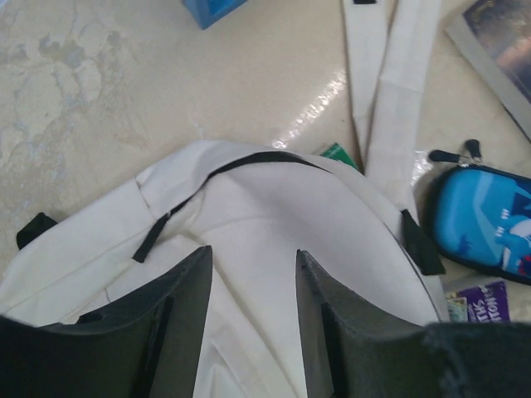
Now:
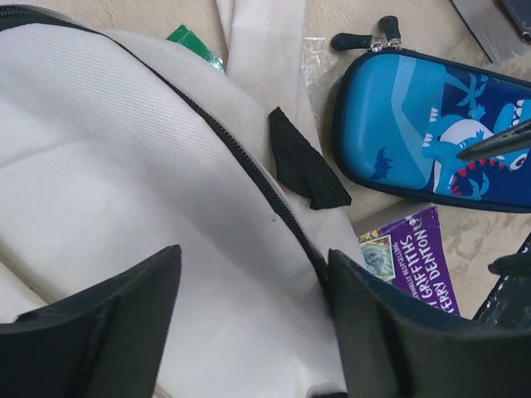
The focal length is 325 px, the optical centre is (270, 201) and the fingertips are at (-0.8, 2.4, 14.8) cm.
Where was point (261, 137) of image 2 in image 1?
[397, 228]
